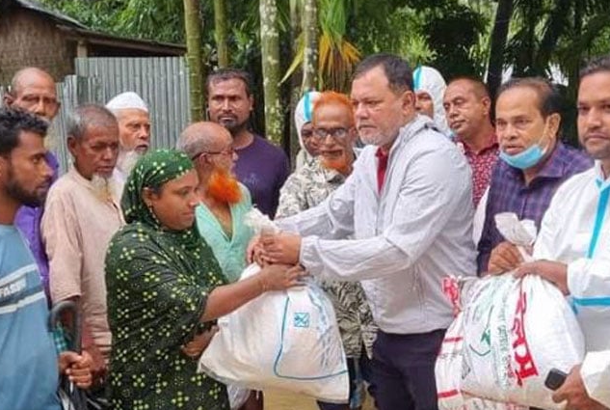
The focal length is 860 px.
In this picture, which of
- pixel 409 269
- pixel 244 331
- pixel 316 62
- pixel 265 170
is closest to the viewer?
pixel 244 331

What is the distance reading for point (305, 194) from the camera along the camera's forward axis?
14.4ft

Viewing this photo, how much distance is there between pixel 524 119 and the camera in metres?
3.54

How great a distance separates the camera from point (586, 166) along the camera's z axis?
359 centimetres

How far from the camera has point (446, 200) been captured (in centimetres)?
324

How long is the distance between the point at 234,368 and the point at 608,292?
1.17 meters

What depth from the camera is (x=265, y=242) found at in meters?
3.06

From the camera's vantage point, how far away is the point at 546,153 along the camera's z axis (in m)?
3.56

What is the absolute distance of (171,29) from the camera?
14338 millimetres

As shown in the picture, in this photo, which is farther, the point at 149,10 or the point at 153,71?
the point at 149,10

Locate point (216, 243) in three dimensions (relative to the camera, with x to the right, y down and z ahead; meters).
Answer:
(-0.41, 0.18, 3.98)

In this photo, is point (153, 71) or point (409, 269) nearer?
point (409, 269)

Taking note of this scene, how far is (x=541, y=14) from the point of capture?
13656mm

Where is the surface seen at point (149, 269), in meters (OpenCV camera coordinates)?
(-0.47, 0.20, 2.61)

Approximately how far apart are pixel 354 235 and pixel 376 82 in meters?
0.77

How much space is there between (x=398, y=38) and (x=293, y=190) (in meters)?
9.75

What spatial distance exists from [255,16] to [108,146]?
7.13 m

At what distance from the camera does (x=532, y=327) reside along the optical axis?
8.01ft

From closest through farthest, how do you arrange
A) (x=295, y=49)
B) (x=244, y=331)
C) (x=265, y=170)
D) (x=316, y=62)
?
1. (x=244, y=331)
2. (x=265, y=170)
3. (x=316, y=62)
4. (x=295, y=49)

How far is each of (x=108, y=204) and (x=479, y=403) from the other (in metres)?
1.84

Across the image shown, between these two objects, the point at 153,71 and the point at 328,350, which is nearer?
the point at 328,350

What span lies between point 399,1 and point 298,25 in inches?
217

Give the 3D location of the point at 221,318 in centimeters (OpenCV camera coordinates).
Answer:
(-28, 38, 285)
